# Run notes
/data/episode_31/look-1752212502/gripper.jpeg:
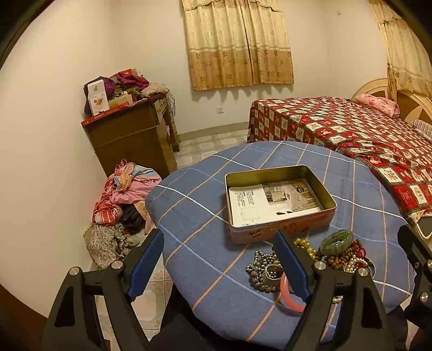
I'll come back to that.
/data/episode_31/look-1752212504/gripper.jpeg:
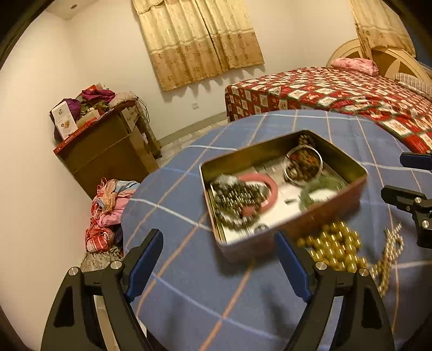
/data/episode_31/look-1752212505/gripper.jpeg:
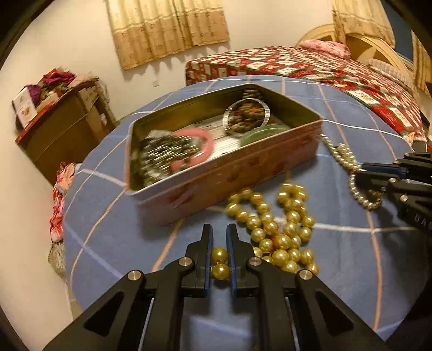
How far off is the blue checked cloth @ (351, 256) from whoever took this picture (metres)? The blue checked cloth @ (351, 256) sits about 0.091 meters away.
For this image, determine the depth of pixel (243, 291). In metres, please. 0.065 meters, roughly.
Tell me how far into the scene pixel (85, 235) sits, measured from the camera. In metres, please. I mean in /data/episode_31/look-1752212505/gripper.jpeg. I'd estimate 0.135 meters.
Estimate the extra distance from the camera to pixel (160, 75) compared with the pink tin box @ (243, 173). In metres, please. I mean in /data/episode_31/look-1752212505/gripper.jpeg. Approximately 1.599 meters.
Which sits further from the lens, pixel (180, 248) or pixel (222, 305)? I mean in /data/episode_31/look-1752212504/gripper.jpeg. Pixel (180, 248) is further away.
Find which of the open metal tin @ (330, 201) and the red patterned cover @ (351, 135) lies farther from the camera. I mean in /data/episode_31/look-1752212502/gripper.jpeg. The red patterned cover is further away.
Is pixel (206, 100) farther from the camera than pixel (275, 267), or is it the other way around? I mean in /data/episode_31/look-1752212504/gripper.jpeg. Pixel (206, 100) is further away.
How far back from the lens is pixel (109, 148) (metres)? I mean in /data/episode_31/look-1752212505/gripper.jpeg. Maybe 0.249 meters.
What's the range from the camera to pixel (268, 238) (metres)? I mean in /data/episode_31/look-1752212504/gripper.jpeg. About 0.147 meters.
